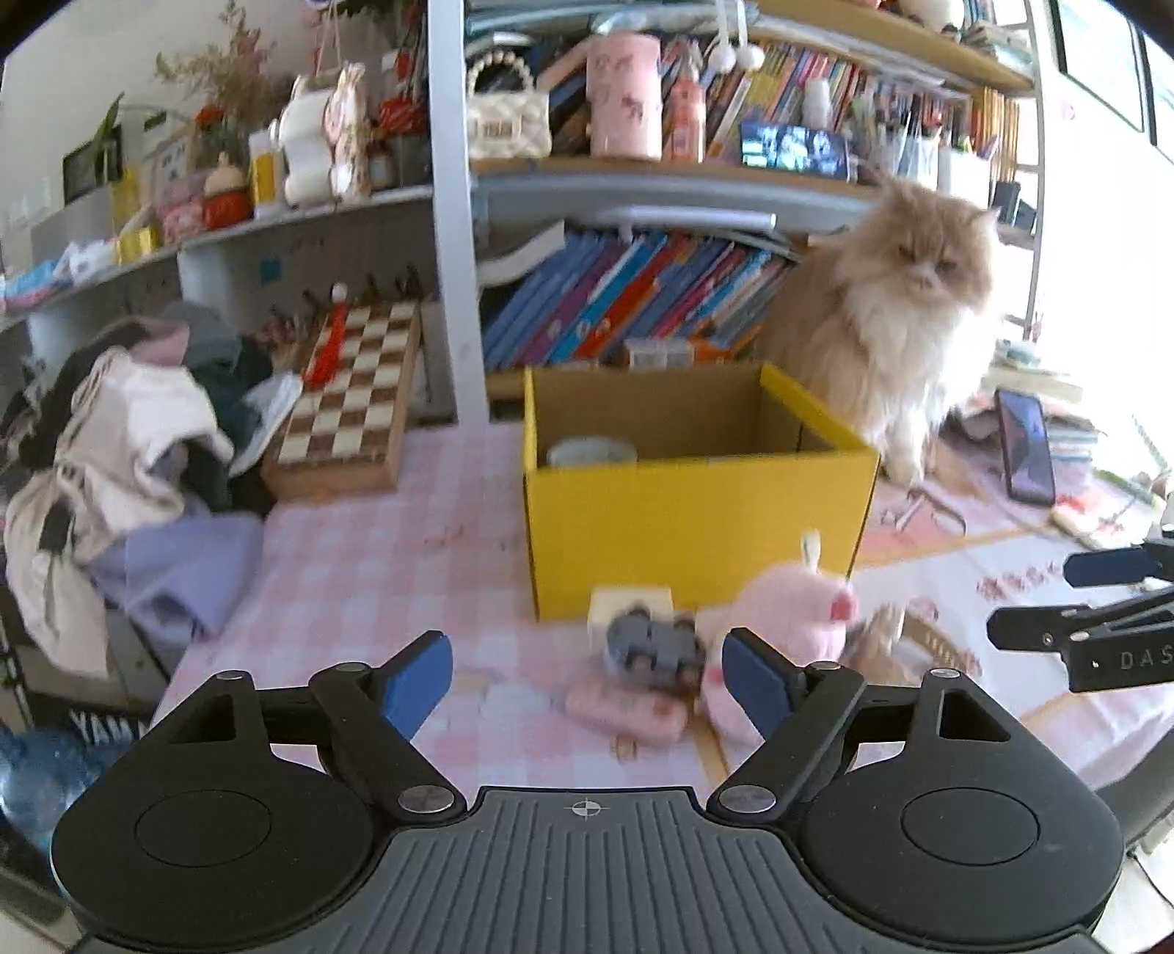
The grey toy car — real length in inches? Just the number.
2.2
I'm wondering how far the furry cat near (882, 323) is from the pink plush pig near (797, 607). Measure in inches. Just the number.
12.8
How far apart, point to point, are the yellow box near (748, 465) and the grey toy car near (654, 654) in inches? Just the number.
5.0
